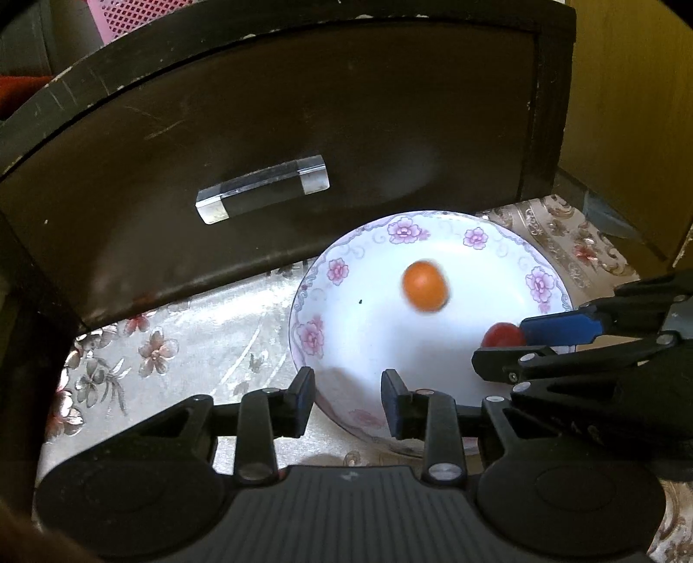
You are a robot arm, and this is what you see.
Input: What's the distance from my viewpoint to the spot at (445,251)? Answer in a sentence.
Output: The distance between the lens and the spot at (445,251) is 24.3 cm.
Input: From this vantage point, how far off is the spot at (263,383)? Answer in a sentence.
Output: The spot at (263,383) sits 21.1 cm from the camera.
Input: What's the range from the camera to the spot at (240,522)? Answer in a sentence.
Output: The spot at (240,522) has a depth from the camera of 4.4 cm.
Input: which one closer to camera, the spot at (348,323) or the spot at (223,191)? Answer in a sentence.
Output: Of the spot at (348,323) and the spot at (223,191), the one in front from the camera's view is the spot at (223,191).
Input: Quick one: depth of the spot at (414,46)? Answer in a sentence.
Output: The spot at (414,46) appears at a camera distance of 15.8 cm.
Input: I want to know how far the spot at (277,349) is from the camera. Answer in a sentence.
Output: The camera's distance to the spot at (277,349) comes out to 22.6 cm.
